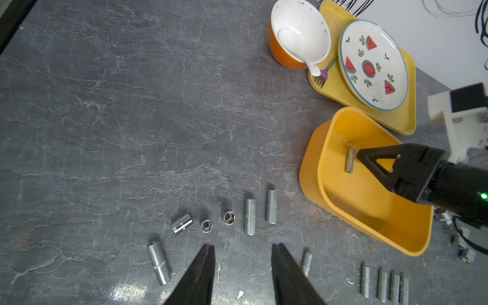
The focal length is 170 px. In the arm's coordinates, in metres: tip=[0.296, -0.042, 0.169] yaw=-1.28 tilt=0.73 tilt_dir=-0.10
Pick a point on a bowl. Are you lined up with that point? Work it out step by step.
Bowl: pixel (295, 15)
Going straight down, the gripper lands at: (206, 213)
Offset right in the image ≈ 0.143 m
Offset up in the image ≈ 0.321 m
Image right, in the arm's axes = (cos(yaw), sin(yaw)) = (cos(-1.28), sin(-1.28)) = (0.287, -0.958)
Image up, in the arm's axes = (-sin(yaw), cos(yaw)) = (0.958, 0.287)
Move = offset right * image right + offset up * image up = 0.143 * (0.287, -0.958) + 0.321 * (0.958, 0.287) = (0.349, -0.045) m
Goal = tip + move = (0.296, -0.042) + (0.349, -0.045) = (0.645, -0.087) m
Length of the move = sqrt(0.349^2 + (-0.045)^2) = 0.352 m
Lined up (within 0.02 m)? 0.352 >= 0.02, so no
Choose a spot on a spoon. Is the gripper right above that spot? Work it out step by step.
Spoon: pixel (290, 38)
Going straight down, the gripper lands at: (206, 213)
Offset right in the image ≈ 0.147 m
Offset up in the image ≈ 0.298 m
Image right, in the arm's axes = (cos(yaw), sin(yaw)) = (cos(-1.28), sin(-1.28)) = (0.287, -0.958)
Image up, in the arm's axes = (-sin(yaw), cos(yaw)) = (0.958, 0.287)
Move = offset right * image right + offset up * image up = 0.147 * (0.287, -0.958) + 0.298 * (0.958, 0.287) = (0.328, -0.055) m
Goal = tip + move = (0.296, -0.042) + (0.328, -0.055) = (0.624, -0.097) m
Length of the move = sqrt(0.328^2 + (-0.055)^2) = 0.333 m
Lined up (within 0.02 m)? 0.333 >= 0.02, so no
